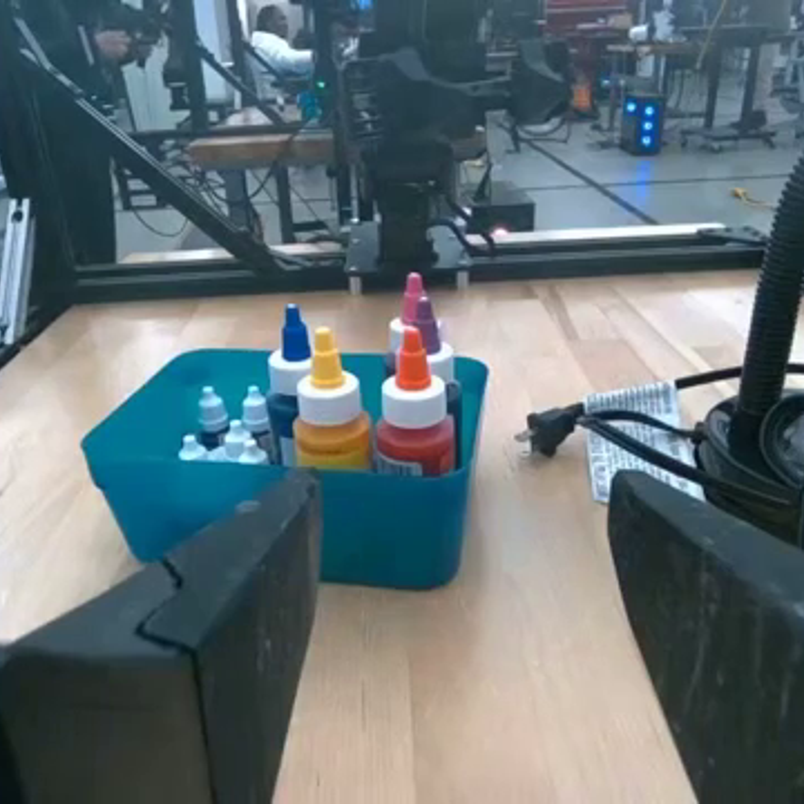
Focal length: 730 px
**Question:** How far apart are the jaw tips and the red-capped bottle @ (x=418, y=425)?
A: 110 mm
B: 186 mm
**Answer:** B

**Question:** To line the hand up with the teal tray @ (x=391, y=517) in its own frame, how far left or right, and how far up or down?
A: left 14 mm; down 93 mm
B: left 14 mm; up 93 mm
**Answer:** A

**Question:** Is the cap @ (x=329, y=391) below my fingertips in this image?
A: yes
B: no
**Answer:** B

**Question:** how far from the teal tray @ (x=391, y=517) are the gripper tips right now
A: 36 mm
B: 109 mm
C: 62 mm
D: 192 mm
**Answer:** D

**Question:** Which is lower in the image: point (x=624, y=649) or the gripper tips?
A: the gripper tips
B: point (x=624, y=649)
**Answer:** B

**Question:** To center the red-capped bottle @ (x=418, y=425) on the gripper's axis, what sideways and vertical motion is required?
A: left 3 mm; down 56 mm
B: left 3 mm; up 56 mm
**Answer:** A

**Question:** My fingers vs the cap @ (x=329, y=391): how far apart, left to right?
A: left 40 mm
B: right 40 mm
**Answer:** A

